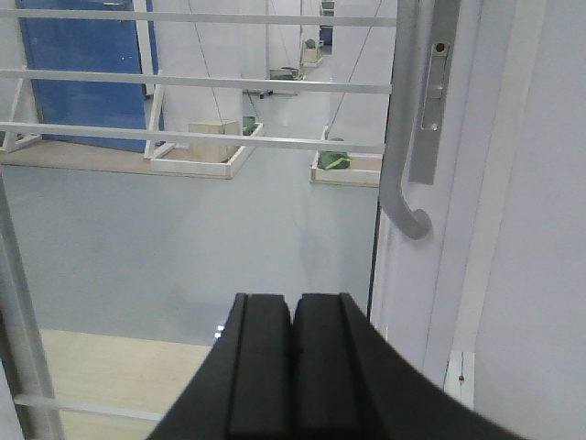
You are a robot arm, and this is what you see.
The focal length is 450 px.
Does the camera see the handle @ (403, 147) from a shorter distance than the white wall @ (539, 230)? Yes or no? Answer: Yes.
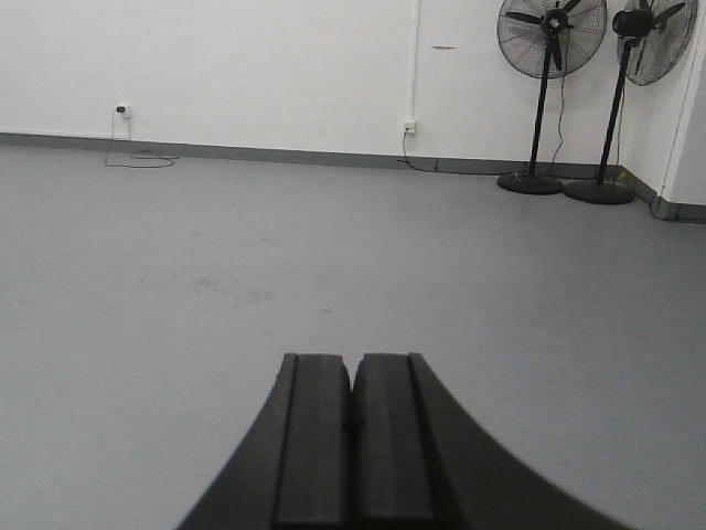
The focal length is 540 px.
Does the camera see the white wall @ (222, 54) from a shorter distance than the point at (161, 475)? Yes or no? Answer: No.
